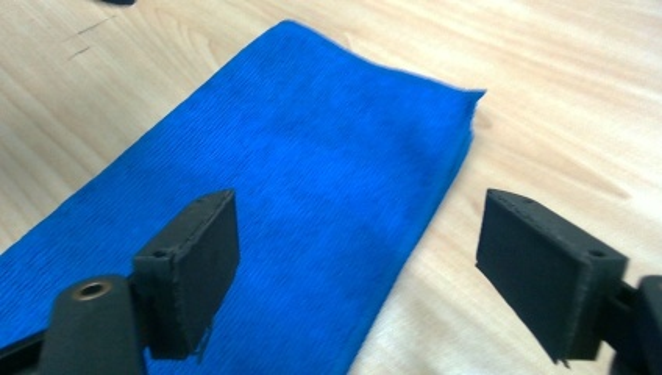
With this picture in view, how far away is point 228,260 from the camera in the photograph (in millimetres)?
90

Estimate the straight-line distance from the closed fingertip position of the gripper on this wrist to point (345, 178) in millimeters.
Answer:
61

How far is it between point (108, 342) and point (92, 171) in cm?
16.6

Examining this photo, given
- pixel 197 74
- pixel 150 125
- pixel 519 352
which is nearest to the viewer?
pixel 519 352

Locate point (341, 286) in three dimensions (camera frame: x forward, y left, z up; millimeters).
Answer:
(144, -5, -42)

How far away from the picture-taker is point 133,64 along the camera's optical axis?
0.23 meters

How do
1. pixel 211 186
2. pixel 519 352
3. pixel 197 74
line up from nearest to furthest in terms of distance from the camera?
pixel 519 352, pixel 211 186, pixel 197 74

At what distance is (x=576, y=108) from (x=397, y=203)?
0.411ft

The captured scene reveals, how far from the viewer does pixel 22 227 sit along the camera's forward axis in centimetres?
16.6

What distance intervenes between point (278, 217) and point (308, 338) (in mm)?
56

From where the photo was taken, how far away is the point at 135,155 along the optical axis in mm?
183

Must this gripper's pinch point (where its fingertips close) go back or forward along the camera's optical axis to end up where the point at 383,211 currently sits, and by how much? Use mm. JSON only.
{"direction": "forward", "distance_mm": 50}

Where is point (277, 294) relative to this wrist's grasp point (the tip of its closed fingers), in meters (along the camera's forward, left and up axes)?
(0.031, 0.031, -0.039)

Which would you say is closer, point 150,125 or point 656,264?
point 656,264

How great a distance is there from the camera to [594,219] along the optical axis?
0.520 ft

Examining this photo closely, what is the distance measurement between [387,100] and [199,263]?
5.89 inches

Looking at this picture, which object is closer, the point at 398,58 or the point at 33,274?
the point at 33,274

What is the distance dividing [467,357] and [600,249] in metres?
0.09

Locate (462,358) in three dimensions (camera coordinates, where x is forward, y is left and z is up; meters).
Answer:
(0.131, -0.052, -0.067)

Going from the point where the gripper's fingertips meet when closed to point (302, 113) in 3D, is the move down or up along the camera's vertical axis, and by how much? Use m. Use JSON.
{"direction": "up", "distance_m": 0.049}

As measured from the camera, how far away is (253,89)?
0.20 meters

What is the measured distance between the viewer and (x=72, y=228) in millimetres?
161

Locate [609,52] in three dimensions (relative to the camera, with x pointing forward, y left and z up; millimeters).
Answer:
(217, -180, 87)

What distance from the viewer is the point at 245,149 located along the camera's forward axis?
0.18 meters

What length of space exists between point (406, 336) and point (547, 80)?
0.18 meters

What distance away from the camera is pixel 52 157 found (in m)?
0.19

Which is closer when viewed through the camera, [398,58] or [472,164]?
[472,164]
